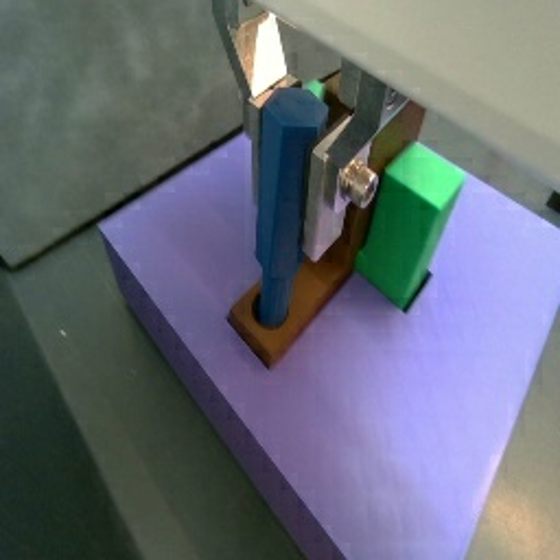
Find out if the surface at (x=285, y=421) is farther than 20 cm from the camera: Nope
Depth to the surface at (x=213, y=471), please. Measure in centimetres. The range from the camera to the surface at (x=213, y=471) is 19.7 cm.
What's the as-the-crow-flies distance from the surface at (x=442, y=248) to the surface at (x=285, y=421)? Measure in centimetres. The vector from the surface at (x=442, y=248) to the surface at (x=285, y=421) has a length of 13.9 cm.
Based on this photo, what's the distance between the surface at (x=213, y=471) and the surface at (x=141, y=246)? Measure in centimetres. The distance from the surface at (x=213, y=471) to the surface at (x=141, y=246) is 11.0 cm.
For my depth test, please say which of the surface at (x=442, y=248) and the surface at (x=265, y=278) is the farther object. Between the surface at (x=442, y=248) and the surface at (x=265, y=278), the one lying at greater depth is the surface at (x=442, y=248).
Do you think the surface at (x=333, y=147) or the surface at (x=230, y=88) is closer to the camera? Comparing how far the surface at (x=333, y=147) and the surface at (x=230, y=88) are from the camera, the nearer is the surface at (x=333, y=147).
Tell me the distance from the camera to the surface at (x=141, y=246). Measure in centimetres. From where the picture was taken, the surface at (x=141, y=246) is about 21.1 cm away.
